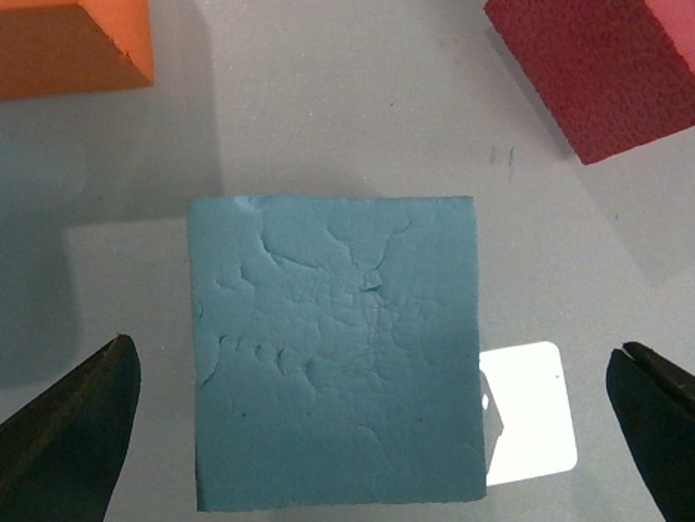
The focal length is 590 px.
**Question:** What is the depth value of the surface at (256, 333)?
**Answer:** 11.3 centimetres.

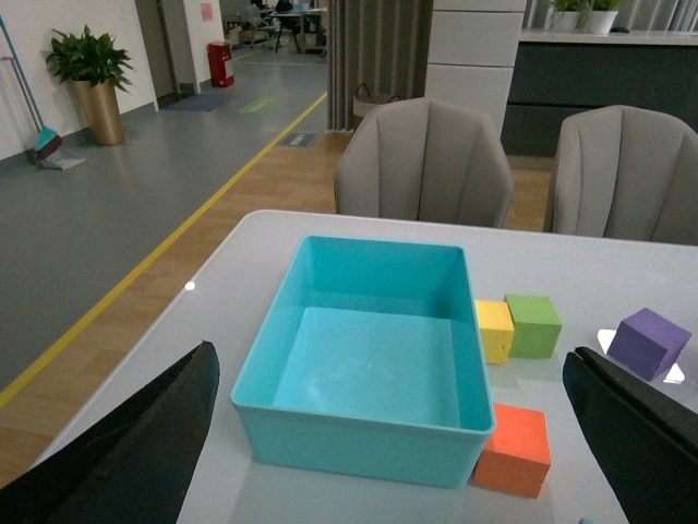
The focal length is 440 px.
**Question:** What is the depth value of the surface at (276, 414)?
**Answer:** 38.4 centimetres.

